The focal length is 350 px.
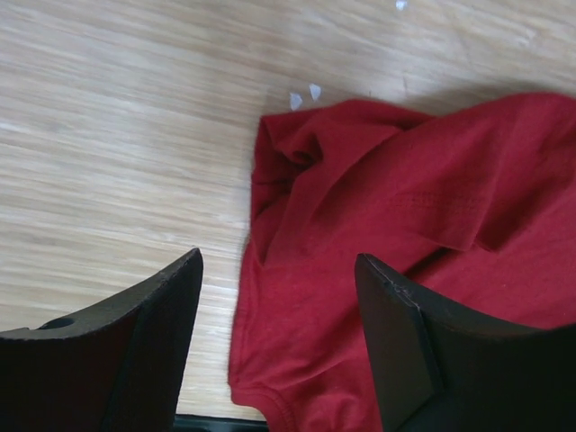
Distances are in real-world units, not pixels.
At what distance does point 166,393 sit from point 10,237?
156mm

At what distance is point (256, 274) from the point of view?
21.5 cm

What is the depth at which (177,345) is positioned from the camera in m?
0.113

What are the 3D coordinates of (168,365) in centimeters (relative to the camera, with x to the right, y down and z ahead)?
(-3.6, 4.4, 10.4)

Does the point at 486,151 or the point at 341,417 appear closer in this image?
the point at 486,151

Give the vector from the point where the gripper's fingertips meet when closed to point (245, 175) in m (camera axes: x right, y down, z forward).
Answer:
(-0.020, -0.040, 0.038)

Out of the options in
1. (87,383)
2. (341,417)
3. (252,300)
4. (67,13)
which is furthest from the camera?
(341,417)

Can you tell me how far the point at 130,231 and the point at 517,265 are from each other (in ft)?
0.782

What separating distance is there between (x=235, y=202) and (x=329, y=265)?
0.070 m

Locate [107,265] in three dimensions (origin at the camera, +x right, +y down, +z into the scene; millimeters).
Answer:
(-108, 28, 209)

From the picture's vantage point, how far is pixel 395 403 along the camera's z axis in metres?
0.098

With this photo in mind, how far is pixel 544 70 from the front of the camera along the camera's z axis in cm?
17.1

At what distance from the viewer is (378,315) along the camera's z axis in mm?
113

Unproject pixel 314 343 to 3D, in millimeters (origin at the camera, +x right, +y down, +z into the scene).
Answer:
(18, 88, 248)

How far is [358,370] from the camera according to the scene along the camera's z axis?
0.262 meters

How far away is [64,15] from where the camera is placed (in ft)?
0.479

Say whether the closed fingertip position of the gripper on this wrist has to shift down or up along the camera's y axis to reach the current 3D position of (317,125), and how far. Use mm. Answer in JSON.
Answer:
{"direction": "up", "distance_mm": 60}

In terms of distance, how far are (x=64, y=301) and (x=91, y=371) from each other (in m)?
0.190

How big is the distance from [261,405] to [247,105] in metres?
0.228

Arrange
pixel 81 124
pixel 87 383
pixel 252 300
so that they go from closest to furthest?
pixel 87 383 → pixel 81 124 → pixel 252 300

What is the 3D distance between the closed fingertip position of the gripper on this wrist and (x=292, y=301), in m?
0.088

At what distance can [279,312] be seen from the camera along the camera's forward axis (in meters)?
0.233

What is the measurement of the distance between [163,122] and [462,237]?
0.157 meters

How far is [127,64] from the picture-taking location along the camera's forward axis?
0.514 feet

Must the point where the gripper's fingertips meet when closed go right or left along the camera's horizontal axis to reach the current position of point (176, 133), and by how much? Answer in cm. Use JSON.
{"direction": "left", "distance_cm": 5.2}

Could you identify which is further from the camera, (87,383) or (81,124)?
(81,124)
